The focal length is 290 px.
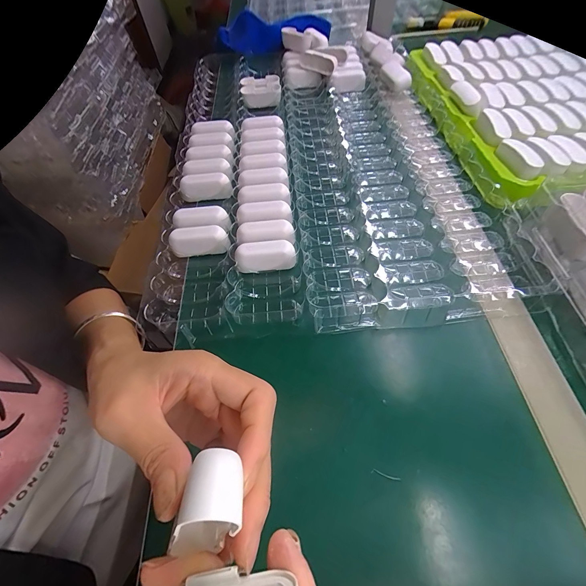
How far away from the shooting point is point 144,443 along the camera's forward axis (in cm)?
14.1

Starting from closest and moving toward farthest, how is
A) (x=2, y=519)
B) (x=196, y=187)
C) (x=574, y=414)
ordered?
1. (x=2, y=519)
2. (x=574, y=414)
3. (x=196, y=187)

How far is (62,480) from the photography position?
0.242 metres

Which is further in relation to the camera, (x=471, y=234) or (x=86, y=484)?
(x=471, y=234)

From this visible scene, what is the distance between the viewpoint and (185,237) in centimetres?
32.1

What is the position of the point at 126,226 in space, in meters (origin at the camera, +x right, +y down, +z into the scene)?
(-0.458, -0.183, 0.802)

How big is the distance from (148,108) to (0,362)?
3.739 ft

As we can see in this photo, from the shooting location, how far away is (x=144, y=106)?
99.2 cm

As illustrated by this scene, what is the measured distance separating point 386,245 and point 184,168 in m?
0.275

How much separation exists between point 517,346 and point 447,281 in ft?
0.269

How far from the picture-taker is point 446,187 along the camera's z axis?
368mm

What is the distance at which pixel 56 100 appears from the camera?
622mm

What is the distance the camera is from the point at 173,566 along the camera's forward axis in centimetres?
11.6

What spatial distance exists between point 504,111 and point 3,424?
2.022 ft

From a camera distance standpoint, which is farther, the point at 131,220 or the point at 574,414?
the point at 131,220

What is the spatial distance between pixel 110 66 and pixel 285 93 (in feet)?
2.124

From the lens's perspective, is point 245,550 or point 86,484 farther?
point 86,484

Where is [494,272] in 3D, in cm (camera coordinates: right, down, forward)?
(20.3, -2.1, 29.6)

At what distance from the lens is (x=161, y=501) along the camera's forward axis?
120 millimetres

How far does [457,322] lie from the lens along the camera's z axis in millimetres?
276

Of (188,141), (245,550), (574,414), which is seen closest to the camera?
(245,550)

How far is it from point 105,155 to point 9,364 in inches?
29.96

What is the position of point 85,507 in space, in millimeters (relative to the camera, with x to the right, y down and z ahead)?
(-178, 184, 251)
